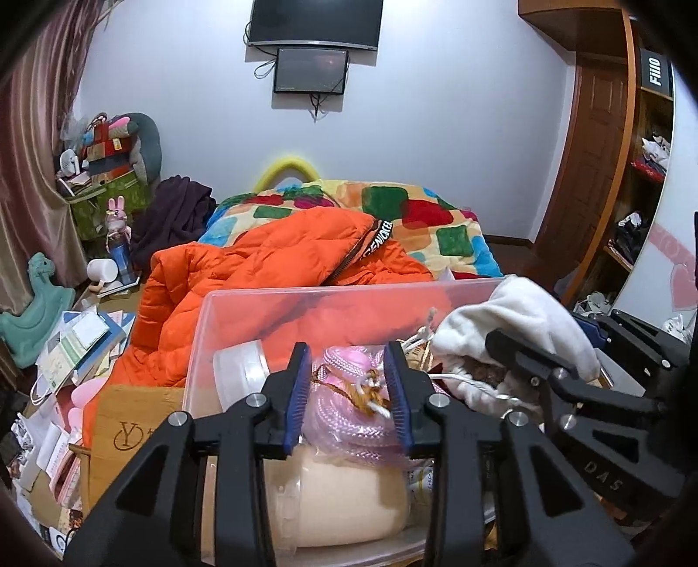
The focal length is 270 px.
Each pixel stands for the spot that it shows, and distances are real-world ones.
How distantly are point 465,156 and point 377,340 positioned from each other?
6.124 feet

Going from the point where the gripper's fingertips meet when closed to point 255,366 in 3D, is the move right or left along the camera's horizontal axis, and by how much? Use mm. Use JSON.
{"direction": "left", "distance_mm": 49}

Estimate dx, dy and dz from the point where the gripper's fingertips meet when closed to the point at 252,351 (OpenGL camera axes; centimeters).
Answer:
(-5.3, -0.4, -0.7)

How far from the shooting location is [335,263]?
296 mm

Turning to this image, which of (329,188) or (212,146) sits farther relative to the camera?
(212,146)

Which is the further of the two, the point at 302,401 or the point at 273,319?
the point at 273,319

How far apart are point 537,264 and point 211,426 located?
2.521 metres

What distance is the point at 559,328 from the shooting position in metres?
0.103

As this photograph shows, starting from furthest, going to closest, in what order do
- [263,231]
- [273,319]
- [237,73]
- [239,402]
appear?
[237,73] > [263,231] > [273,319] > [239,402]

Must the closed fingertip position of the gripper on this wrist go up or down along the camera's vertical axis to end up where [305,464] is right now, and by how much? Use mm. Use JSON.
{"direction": "down", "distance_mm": 43}

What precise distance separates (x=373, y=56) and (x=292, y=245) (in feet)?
5.105

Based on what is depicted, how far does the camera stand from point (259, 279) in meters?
0.255

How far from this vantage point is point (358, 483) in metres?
0.094

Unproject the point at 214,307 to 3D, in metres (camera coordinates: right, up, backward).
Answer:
(-0.086, -0.017, -0.155)

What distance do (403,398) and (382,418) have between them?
0.115 ft

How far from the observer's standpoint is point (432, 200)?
2.741 feet

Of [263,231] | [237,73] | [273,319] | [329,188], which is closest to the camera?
[273,319]

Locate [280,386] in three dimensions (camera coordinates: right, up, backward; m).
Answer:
(-0.024, -0.037, -0.086)

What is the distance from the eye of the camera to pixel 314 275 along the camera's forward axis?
276 mm

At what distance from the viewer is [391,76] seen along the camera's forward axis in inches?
48.95

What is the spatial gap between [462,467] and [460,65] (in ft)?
6.466

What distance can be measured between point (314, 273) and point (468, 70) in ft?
6.098

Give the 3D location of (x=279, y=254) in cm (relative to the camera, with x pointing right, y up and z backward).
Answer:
(-7.3, 2.8, -27.5)

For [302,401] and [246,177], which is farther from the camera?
[246,177]

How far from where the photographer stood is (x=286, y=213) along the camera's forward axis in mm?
724

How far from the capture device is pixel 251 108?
124.9 centimetres

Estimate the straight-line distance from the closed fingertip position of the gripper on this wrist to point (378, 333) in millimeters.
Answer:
83
